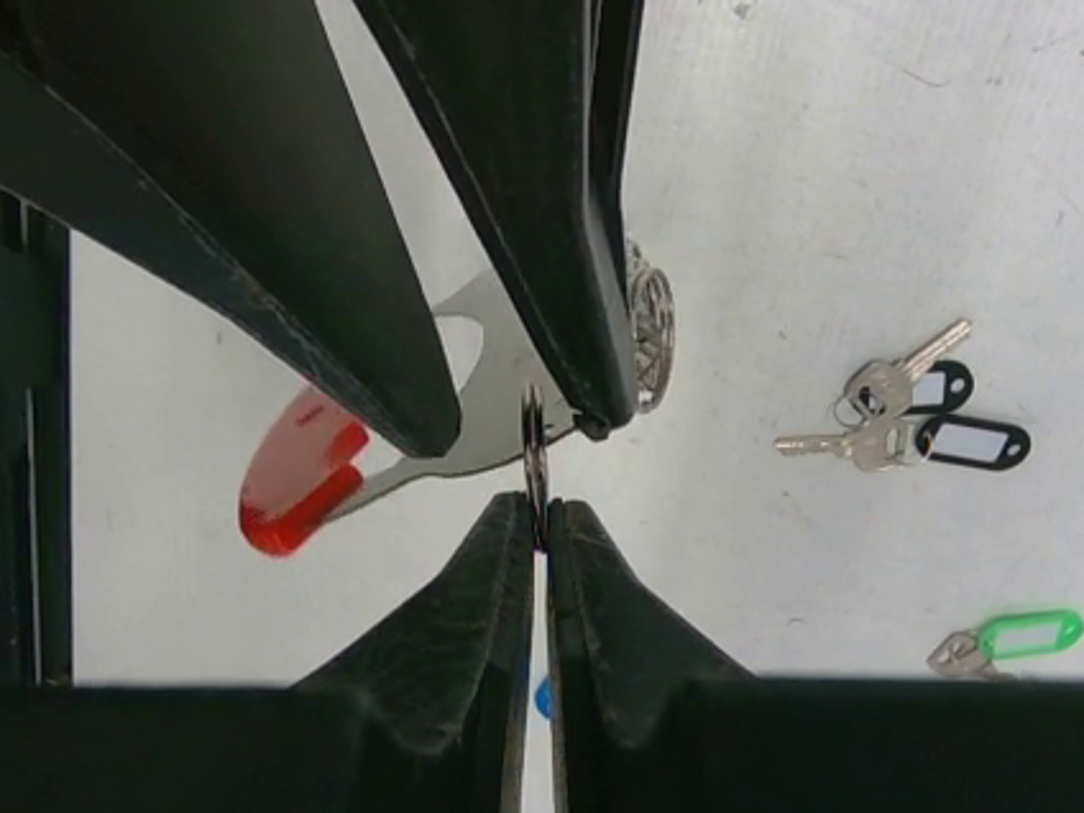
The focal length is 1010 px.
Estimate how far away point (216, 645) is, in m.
0.447
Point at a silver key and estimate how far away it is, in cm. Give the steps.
Position in the image: (880, 392)
Endpoints: (861, 411), (942, 330)
Span in pixels = √((942 − 861)² + (411 − 330)²) = 115 px
Real span ≈ 4.4 cm
Distance from the camera = focal length × real span / span in pixels = 1010 × 4.4 / 115 = 38.6 cm
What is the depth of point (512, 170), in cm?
9.1
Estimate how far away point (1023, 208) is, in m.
0.370
